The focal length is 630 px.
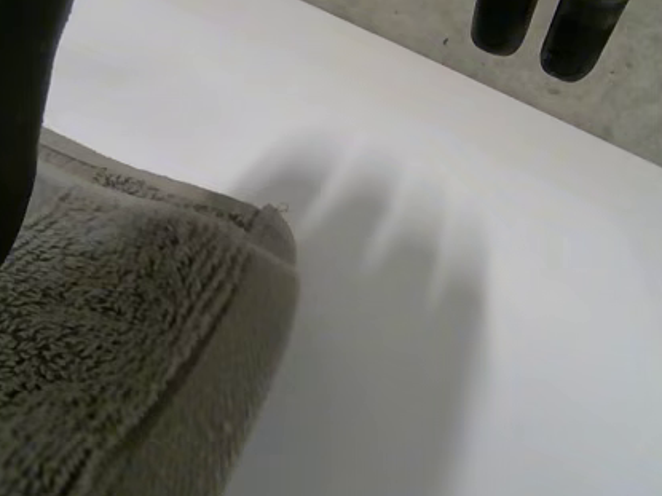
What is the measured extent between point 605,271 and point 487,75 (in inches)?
9.16

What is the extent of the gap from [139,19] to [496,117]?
0.840 feet

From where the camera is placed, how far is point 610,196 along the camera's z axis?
0.42 m

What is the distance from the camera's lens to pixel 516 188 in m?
0.37

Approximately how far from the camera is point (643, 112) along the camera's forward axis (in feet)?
1.62

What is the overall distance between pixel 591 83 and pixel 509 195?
7.60 inches

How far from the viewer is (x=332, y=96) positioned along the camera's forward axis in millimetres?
379

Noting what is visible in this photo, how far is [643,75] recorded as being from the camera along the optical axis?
1.580ft

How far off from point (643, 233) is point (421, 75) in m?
0.19

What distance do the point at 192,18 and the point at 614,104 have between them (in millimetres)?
333

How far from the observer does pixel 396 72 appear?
45.4 centimetres

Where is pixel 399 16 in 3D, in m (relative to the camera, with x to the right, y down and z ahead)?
(0.056, -0.187, 0.499)

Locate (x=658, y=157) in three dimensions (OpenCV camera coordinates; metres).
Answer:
(0.264, -0.074, 0.508)

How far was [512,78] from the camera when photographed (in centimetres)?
50.4

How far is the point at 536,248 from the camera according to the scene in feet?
1.07

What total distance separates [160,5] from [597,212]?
30.3 centimetres

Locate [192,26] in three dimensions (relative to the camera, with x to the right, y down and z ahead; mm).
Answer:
(-87, -139, 382)

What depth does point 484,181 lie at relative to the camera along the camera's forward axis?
1.192 feet
